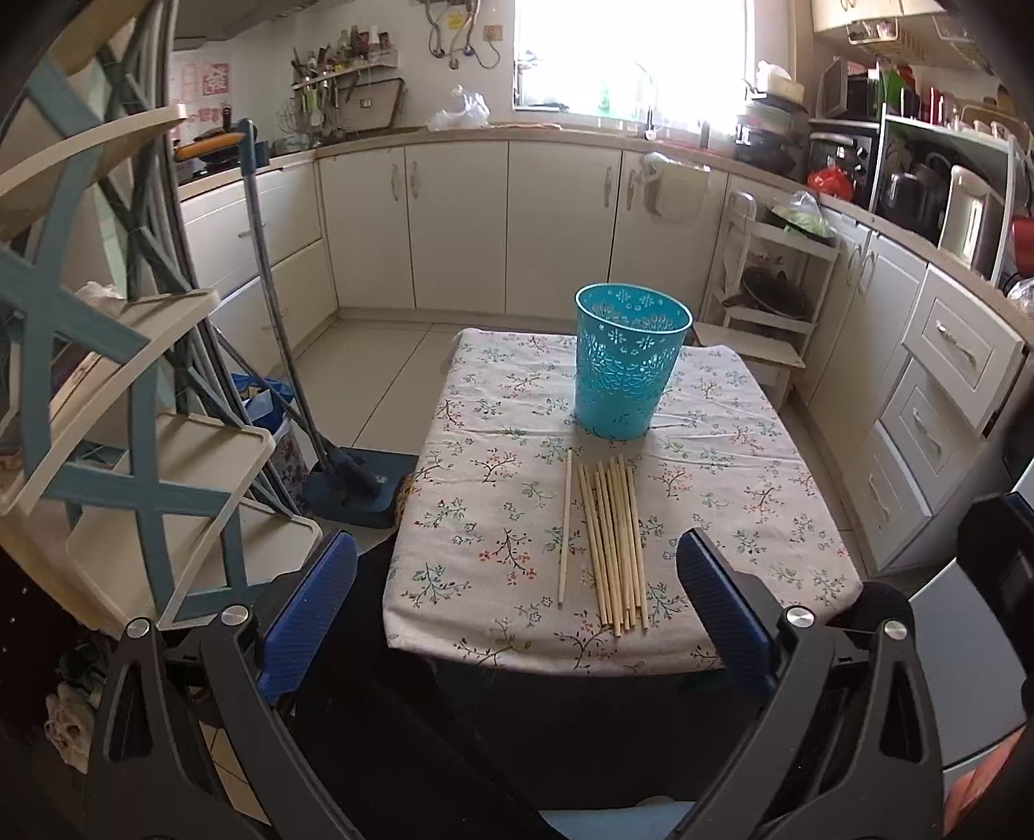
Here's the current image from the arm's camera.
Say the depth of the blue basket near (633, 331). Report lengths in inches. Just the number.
14.7
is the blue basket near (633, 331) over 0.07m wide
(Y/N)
Y
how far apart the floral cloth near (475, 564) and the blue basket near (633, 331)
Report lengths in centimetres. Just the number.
26.8
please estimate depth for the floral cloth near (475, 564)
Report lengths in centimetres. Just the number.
34.4
